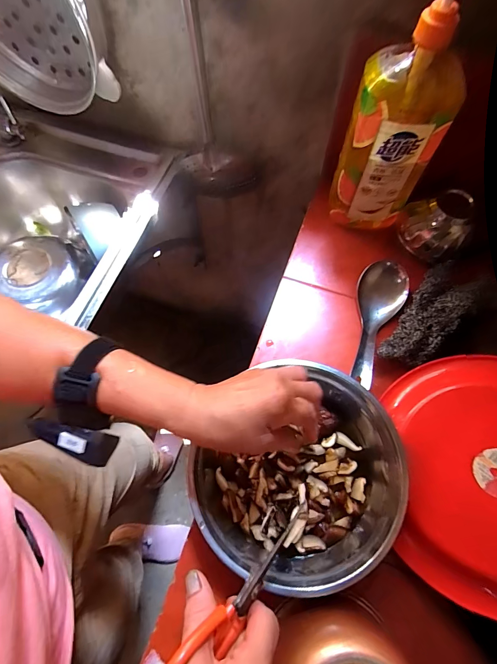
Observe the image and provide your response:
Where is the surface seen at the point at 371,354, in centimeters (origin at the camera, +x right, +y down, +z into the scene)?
(15.9, 3.0, 42.8)

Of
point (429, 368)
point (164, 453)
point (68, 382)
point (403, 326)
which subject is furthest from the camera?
point (164, 453)

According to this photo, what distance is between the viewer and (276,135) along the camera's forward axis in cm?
55.5

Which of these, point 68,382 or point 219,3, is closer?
point 68,382

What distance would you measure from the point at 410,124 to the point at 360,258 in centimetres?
19.3

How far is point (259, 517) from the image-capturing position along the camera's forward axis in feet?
1.176

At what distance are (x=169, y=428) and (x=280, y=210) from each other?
55.1cm

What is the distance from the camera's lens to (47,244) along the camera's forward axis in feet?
2.162

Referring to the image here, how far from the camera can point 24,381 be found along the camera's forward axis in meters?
0.280

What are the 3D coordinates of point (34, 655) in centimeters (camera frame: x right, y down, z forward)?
(-13.7, 20.8, 20.9)

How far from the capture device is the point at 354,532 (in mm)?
348

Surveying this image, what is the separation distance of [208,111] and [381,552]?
64.6 cm

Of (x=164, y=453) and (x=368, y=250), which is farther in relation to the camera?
(x=164, y=453)

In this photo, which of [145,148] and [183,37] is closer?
[183,37]

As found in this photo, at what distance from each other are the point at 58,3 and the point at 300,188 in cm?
43.3

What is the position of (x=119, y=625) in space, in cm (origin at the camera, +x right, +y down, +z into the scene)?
(-21.2, 48.3, 53.5)

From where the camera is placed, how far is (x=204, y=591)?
25.5 centimetres

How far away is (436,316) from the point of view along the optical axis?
0.432 meters

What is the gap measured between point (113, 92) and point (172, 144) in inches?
4.97

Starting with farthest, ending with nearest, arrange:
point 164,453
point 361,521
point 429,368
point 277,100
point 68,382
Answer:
point 164,453, point 277,100, point 429,368, point 361,521, point 68,382

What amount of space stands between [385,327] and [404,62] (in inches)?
11.65

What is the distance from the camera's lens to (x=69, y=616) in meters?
0.278

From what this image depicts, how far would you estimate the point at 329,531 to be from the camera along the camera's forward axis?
0.352 m
